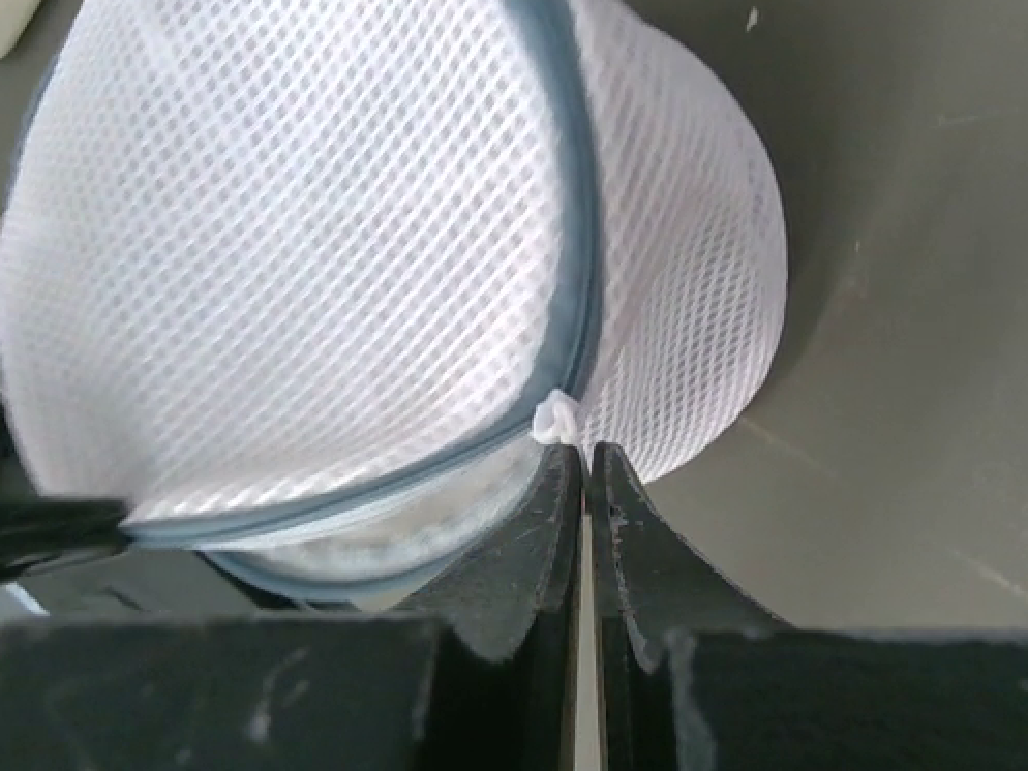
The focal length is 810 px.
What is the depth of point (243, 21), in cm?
18.4
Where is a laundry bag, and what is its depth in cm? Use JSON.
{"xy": [377, 216], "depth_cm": 17.4}
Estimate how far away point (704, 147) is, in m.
0.186
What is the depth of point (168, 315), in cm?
19.0
